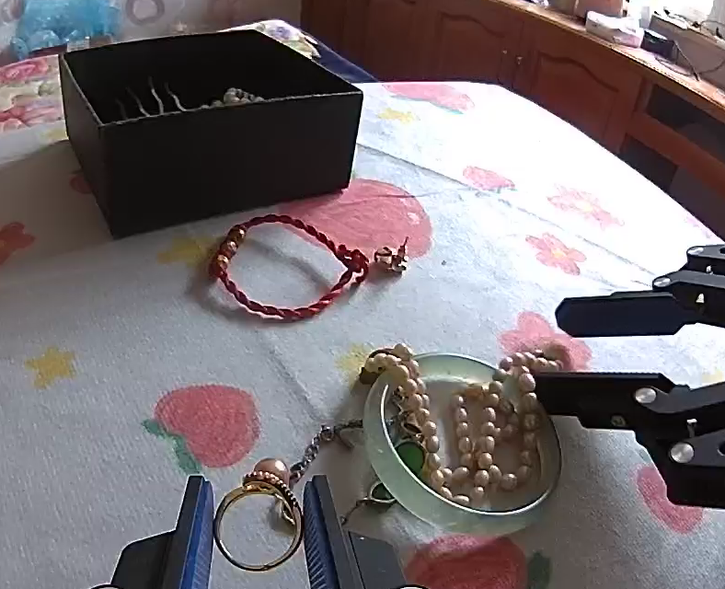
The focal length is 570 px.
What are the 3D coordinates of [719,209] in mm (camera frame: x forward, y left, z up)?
(1294, -972, 248)

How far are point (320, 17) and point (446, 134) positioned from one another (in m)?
2.022

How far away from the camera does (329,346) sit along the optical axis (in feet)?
0.687

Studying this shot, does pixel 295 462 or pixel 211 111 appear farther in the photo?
pixel 211 111

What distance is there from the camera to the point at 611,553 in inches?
6.36

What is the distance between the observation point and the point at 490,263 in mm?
272

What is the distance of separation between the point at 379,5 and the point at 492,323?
1.916 meters

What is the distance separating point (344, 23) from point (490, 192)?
196.6 centimetres

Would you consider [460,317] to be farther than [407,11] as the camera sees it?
No

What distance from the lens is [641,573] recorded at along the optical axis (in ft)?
0.514

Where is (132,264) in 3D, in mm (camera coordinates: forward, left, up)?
(226, 96, 14)

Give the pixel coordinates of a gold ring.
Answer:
[255, 530]

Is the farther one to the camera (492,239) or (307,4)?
(307,4)

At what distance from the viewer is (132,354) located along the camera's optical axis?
187mm

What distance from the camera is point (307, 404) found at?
18.7cm

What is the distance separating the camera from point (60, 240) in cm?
23.0

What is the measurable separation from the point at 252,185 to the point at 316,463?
0.473 ft

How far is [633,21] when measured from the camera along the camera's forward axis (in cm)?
131.3
